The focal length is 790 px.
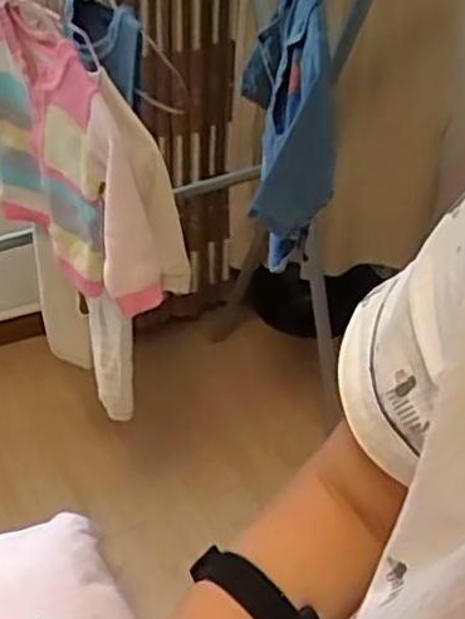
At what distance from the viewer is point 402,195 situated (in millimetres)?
2080

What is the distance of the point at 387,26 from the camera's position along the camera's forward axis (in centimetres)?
173.5

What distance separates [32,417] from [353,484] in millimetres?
1714

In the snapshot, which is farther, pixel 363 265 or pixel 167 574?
pixel 363 265

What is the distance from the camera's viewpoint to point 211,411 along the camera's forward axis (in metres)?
2.161

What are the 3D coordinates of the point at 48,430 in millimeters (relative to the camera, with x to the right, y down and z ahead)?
(-467, 307, 2000)

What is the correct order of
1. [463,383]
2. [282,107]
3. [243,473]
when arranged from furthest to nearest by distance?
[243,473], [282,107], [463,383]

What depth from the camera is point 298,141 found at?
110.3 cm

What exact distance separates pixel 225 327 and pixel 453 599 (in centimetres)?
206.8

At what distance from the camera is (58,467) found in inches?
77.05

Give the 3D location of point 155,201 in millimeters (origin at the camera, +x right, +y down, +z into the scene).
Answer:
(-94, -130, 973)

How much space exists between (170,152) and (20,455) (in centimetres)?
85.2

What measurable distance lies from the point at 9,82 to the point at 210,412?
127.3 cm

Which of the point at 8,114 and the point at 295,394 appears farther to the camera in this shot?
the point at 295,394

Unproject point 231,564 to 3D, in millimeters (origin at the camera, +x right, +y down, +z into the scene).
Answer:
(0, 137, 417)

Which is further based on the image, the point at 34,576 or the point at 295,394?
the point at 295,394

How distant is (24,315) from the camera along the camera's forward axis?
2.177m

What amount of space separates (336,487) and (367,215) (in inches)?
65.89

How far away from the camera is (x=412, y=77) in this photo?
1.871 meters

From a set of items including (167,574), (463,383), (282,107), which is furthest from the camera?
(167,574)

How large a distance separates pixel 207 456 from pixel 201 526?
0.197 metres

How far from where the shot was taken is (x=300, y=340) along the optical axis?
2.411 meters

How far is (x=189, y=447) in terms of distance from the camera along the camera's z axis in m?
2.073
